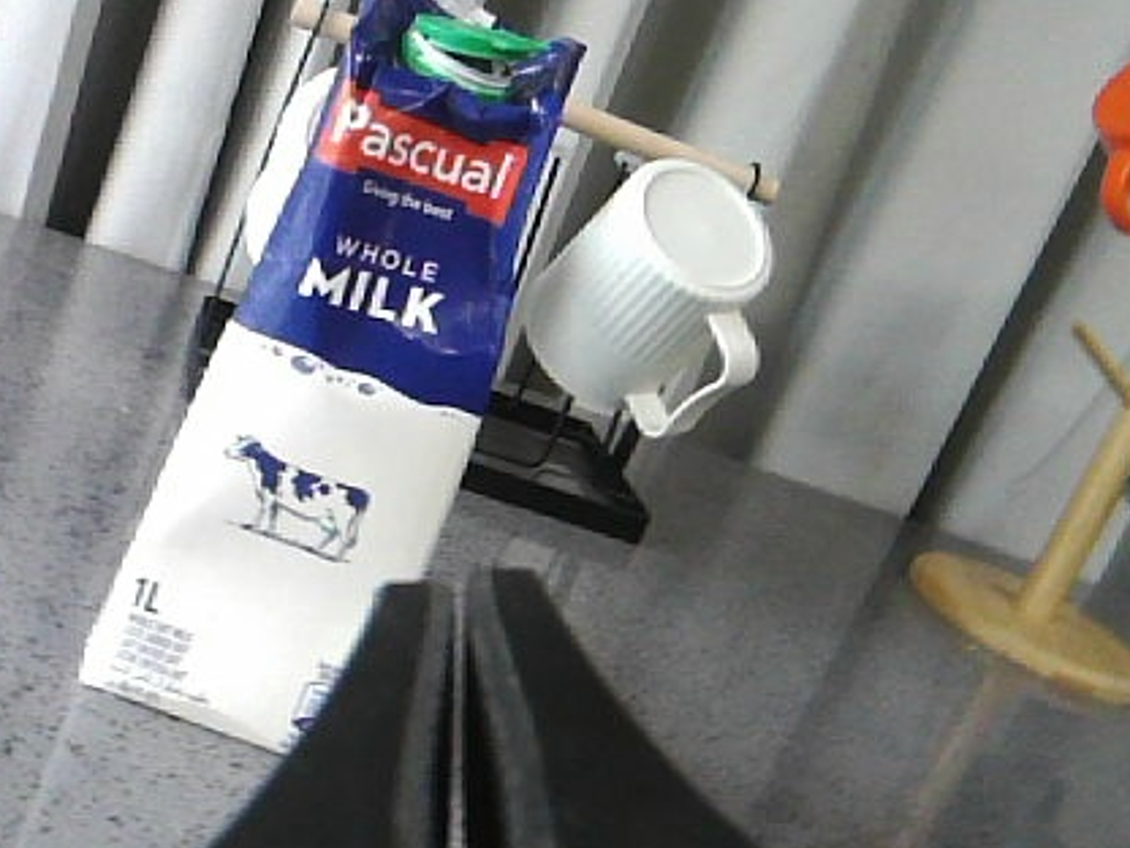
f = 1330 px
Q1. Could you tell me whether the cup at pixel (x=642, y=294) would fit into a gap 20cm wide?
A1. yes

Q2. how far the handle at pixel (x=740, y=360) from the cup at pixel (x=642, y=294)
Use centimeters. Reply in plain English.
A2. approx 4.9cm

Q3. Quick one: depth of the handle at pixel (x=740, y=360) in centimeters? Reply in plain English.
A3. That's 55.9cm.

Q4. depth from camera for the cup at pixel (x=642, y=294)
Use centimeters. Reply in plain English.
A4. It's 56.6cm away.

